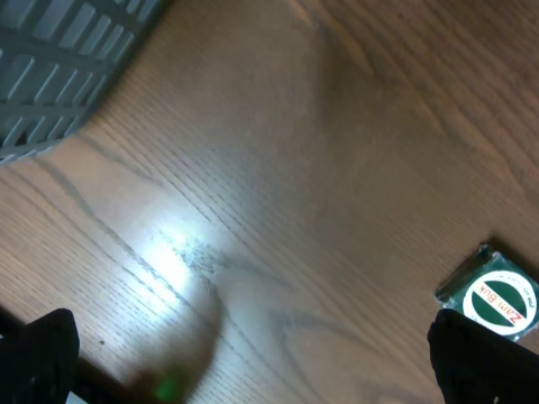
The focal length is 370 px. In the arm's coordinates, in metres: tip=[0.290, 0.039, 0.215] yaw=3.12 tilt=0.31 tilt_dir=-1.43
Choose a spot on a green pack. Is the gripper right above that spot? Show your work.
Green pack: at (490, 291)
Going straight down, the gripper lands at: (262, 203)
Offset right in the picture ≈ 0.184 m
Offset up in the picture ≈ -0.064 m
Picture right, in the arm's axes = (cos(yaw), sin(yaw)) = (cos(3.12), sin(3.12)) = (-1.000, 0.022)
Picture up, in the arm's axes = (-sin(yaw), cos(yaw)) = (-0.022, -1.000)
Move = offset right · picture right + offset up · picture up = 0.184 · (-1.000, 0.022) + (-0.064) · (-0.022, -1.000) = (-0.183, 0.068) m
Goal = tip + move = (0.290, 0.039) + (-0.183, 0.068) = (0.107, 0.107) m
Length of the move = √((-0.183)² + 0.068²) = 0.195 m
Lined up (within 0.02 m)? 0.195 ≥ 0.02, so no
